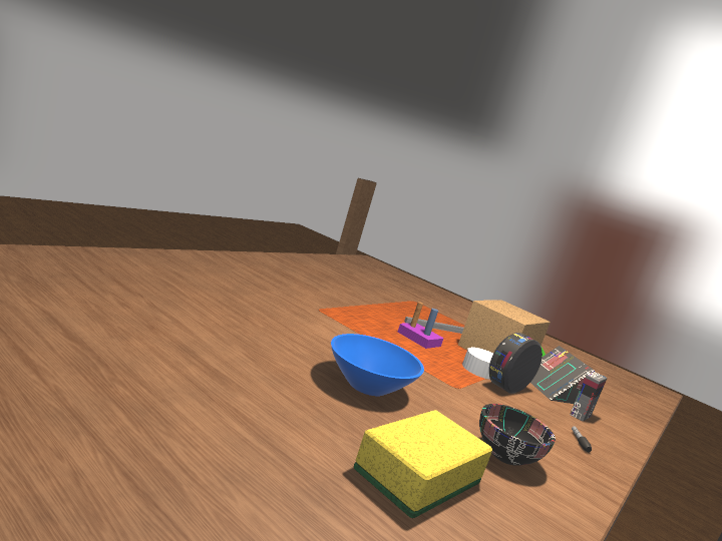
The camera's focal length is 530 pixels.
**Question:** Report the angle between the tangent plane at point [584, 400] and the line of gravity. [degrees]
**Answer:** 0 degrees

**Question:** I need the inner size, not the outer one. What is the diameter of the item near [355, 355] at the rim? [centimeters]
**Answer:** 11 cm

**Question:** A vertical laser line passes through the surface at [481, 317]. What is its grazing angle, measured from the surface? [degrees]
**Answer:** 0 degrees

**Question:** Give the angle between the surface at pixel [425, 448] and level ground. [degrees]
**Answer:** 0 degrees

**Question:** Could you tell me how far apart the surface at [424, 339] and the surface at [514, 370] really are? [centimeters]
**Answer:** 16 cm

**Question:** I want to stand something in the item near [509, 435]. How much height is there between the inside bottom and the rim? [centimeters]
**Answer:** 4 cm

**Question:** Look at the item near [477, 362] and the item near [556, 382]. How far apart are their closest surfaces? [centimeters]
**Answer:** 6 cm

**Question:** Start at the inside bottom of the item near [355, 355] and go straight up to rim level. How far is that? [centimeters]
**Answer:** 4 cm

